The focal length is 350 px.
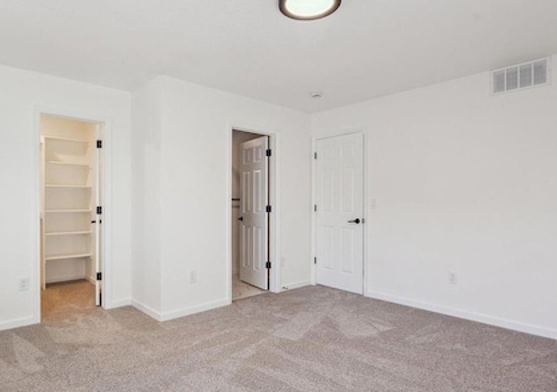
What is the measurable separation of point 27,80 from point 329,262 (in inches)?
163

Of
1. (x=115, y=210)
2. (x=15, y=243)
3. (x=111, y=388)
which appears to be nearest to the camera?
(x=111, y=388)

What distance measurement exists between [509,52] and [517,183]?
3.88 feet

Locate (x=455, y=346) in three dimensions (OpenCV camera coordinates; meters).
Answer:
(1.48, 1.27, 3.01)

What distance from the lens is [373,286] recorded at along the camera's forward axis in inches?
175

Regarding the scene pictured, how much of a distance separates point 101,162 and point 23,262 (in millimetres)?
1300

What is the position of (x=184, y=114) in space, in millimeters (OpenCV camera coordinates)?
(-1023, -872, 3717)

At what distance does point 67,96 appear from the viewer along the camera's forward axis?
3.57 meters

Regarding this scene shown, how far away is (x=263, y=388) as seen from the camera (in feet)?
7.28

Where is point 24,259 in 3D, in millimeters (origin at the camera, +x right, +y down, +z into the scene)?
(-2519, 629, 3272)

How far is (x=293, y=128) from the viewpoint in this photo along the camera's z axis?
497 cm

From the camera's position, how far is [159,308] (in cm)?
348

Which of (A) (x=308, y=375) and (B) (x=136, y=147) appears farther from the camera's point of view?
(B) (x=136, y=147)

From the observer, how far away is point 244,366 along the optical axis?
2.52 m

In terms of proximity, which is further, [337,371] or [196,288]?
[196,288]

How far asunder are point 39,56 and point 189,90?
138cm

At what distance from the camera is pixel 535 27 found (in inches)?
110

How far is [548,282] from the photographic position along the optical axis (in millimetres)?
3282

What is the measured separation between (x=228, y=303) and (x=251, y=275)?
103cm

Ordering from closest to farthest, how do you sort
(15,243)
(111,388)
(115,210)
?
(111,388), (15,243), (115,210)

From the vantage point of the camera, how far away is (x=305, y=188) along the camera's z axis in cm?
511

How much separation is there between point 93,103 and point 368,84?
9.98 ft

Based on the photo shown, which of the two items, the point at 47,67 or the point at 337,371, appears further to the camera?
the point at 47,67
